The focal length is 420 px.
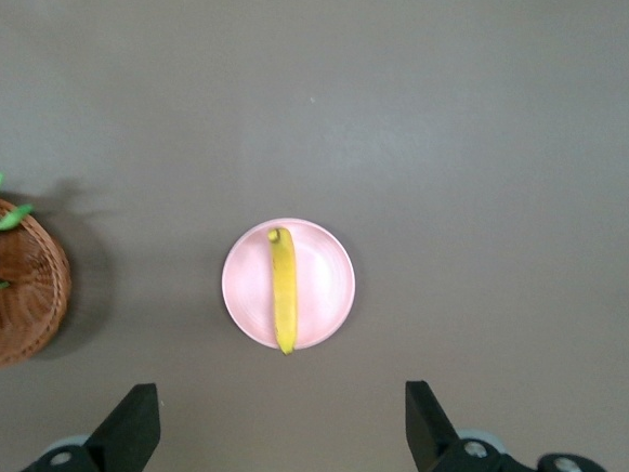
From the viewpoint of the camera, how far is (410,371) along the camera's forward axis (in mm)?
671

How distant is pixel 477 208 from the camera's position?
64.4 cm

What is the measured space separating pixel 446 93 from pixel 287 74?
0.237 metres

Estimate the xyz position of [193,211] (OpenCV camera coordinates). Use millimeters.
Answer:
(-183, -37, 630)

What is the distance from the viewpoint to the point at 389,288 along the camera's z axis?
654 millimetres

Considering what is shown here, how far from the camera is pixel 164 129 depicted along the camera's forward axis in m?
0.614

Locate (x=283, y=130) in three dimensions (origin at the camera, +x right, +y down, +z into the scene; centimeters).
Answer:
(-4.7, -15.6, 62.1)

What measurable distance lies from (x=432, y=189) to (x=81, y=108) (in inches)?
21.03

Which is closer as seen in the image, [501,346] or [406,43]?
[406,43]

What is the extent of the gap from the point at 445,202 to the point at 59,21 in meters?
0.624

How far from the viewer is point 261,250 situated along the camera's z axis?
63.1cm

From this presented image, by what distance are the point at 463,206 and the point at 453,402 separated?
0.318 m

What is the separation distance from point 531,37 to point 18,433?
1.002m

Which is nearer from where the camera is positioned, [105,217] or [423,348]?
[105,217]

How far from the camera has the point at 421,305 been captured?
65.9 centimetres

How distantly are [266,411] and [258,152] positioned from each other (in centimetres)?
41.1

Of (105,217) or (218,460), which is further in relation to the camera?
(218,460)

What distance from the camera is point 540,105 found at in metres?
0.629

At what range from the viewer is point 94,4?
0.591 meters

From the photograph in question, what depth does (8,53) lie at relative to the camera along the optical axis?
59.4 centimetres

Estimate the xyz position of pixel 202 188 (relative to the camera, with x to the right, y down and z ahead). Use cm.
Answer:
(-16.7, -7.1, 62.7)
